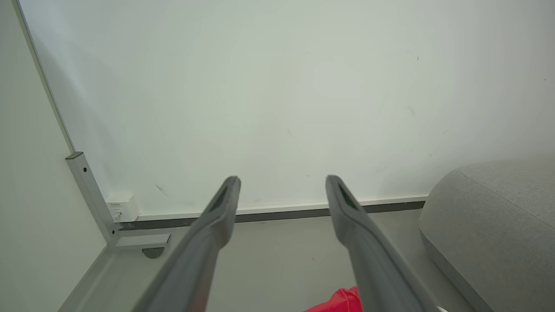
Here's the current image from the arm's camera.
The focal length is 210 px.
Q1. Estimate the distance from the camera to the spot at (368, 31).
A1. approx. 23.9 inches

Q2. Where in the image do you see the clothing, and how far from the camera (in inches)?
A2. (342, 301), 16.6 inches

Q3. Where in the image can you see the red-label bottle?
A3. no red-label bottle visible

